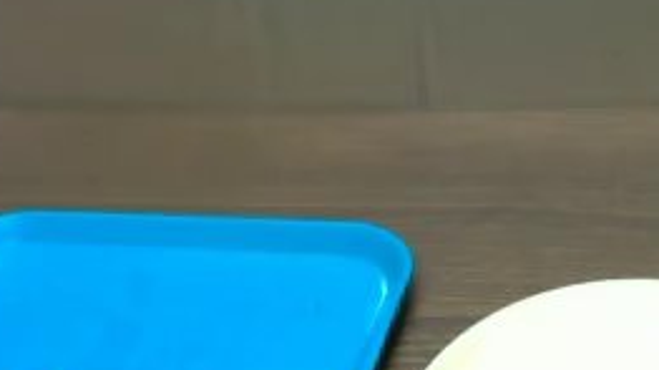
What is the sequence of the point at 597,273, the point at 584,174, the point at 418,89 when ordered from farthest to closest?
the point at 418,89 > the point at 584,174 > the point at 597,273

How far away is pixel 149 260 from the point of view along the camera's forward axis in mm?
507

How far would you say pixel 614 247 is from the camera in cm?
43.6

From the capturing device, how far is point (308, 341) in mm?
412

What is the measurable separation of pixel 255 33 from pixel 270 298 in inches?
11.33

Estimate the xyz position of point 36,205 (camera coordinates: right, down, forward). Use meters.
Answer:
(-0.196, 0.012, 0.606)

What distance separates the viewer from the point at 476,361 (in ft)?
1.126

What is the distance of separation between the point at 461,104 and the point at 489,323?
1.029ft

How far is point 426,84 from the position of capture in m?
0.641

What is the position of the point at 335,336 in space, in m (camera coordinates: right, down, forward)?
(0.005, 0.074, 0.412)

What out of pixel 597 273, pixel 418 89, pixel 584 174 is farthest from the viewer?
pixel 418 89

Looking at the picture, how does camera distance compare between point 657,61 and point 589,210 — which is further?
point 657,61

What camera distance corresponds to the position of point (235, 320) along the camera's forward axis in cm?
43.8

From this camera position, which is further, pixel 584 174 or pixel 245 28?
pixel 245 28

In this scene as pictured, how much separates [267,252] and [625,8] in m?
0.304

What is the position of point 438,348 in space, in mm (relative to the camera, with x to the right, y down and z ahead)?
(53, 78, 392)

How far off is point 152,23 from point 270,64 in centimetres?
10.4

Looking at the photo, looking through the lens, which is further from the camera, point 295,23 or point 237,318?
point 295,23

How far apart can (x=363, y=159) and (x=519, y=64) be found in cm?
14.2

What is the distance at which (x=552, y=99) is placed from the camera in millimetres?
610

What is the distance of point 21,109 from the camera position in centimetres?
78.4

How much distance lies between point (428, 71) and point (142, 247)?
25.4 centimetres

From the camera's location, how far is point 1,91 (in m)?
0.788
